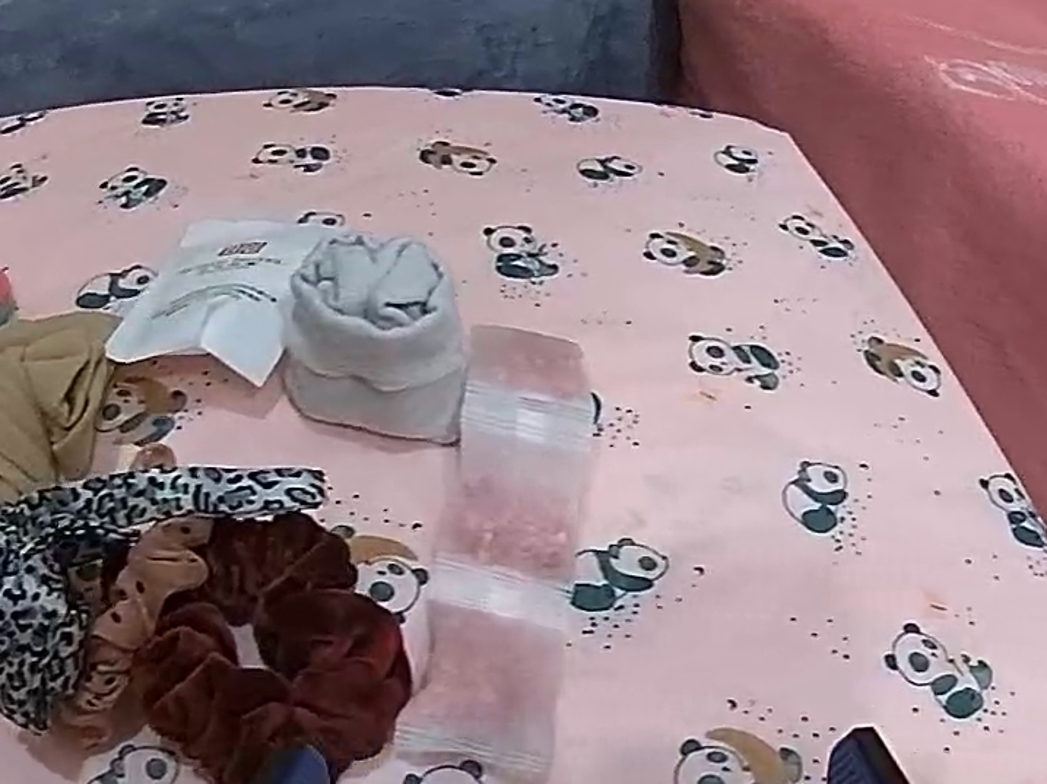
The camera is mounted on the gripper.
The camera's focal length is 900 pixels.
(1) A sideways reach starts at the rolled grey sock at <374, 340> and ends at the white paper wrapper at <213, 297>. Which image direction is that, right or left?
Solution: left
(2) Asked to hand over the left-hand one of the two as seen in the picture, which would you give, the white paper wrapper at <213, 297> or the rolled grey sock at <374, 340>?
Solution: the white paper wrapper
